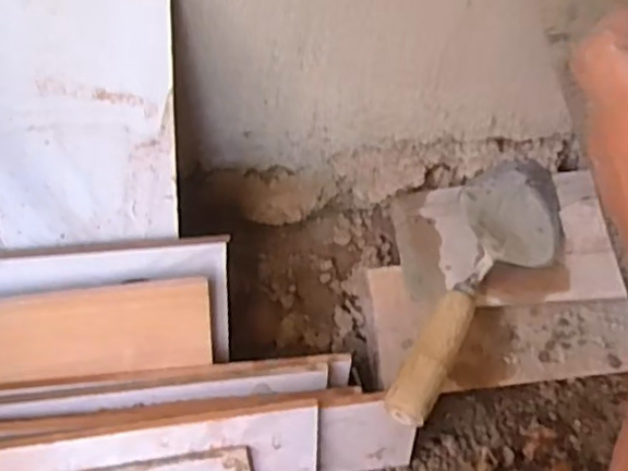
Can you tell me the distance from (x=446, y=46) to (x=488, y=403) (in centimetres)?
35.5

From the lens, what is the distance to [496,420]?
26.71 inches

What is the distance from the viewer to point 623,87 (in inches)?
11.48

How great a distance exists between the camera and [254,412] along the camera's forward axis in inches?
21.12

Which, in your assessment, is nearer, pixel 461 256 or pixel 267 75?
pixel 267 75

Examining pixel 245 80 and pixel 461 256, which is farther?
pixel 461 256

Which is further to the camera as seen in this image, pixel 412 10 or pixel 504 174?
pixel 504 174

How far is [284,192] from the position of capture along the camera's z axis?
2.102 feet

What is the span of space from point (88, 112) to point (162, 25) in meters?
0.08

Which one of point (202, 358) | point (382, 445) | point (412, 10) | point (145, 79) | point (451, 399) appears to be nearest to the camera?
point (145, 79)

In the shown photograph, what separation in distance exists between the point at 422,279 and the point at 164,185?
0.26 m

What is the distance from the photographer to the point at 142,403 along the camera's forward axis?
1.812 ft

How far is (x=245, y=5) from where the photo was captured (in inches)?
16.34

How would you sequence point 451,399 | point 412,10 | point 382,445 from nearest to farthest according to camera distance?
1. point 412,10
2. point 382,445
3. point 451,399

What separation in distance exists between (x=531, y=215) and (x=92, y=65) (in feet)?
1.30

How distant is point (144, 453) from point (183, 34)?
12.68 inches

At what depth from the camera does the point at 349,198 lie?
0.68 metres

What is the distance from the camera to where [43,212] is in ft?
1.53

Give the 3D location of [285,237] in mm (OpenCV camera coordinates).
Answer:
(-30, 2, 700)

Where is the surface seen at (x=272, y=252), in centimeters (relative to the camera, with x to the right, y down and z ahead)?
(-4.3, 1.7, 69.7)

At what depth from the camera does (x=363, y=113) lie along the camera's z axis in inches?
21.93

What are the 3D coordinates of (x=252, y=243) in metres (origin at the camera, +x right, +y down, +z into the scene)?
(-0.062, 0.008, 0.691)

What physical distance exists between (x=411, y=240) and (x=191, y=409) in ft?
0.79
